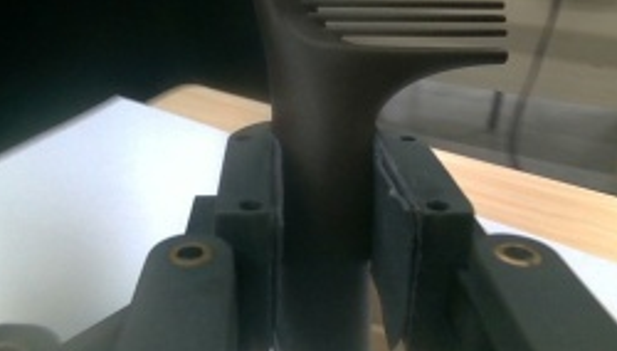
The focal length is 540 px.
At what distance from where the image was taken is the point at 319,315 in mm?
90

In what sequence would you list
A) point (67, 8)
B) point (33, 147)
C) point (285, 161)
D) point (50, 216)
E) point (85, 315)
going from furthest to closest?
1. point (67, 8)
2. point (33, 147)
3. point (50, 216)
4. point (85, 315)
5. point (285, 161)

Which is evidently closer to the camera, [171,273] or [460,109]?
[171,273]

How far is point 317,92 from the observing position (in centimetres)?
7.9

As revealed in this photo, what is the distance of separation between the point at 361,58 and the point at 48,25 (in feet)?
4.67

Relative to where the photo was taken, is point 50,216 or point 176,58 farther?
point 176,58

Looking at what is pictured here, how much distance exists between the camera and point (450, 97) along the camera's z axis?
71.60 inches

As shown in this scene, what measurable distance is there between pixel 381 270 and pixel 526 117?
1698mm

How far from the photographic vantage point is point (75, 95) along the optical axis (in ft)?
4.60

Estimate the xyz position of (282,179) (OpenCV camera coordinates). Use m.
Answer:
(-0.004, 0.000, 0.088)

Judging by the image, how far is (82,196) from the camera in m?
0.44

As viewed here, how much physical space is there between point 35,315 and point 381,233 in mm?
316

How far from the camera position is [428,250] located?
0.07 meters

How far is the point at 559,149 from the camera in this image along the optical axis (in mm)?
1626

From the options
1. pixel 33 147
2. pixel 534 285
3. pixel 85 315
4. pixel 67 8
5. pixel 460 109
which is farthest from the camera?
pixel 460 109

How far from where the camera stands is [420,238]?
0.242 ft

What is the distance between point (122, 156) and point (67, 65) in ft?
3.35

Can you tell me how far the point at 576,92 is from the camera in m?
1.40

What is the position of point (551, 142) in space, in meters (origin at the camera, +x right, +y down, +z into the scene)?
(0.718, -0.102, 1.632)

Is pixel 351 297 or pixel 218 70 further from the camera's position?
pixel 218 70

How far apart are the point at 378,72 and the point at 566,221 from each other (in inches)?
14.79

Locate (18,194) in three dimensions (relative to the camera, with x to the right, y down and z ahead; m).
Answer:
(-0.251, 0.016, 0.450)

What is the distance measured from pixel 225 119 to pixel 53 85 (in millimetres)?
965
